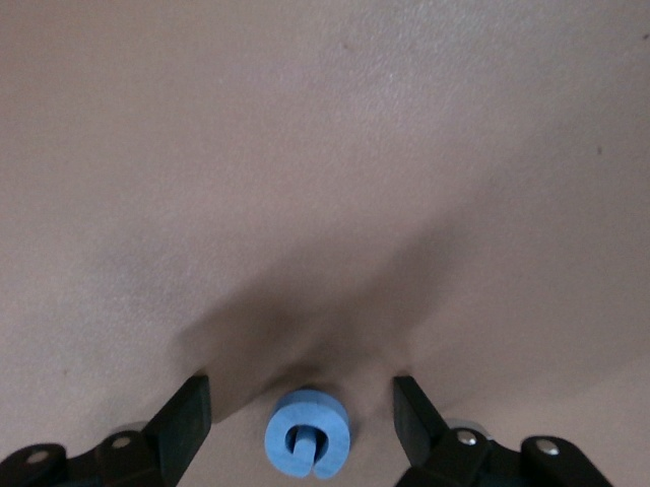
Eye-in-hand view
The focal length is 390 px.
Q1. Find the distance between the blue round letter at 308,433 and the camera. In cm, please.
A1. 14.3 cm.

Q2. Find the distance between the spot at pixel 399,178 and the camera. In cm, please.
A2. 13.3 cm.

Q3. Find the distance between the spot at pixel 149,379 and the camera. In cm, please.
A3. 14.9 cm.

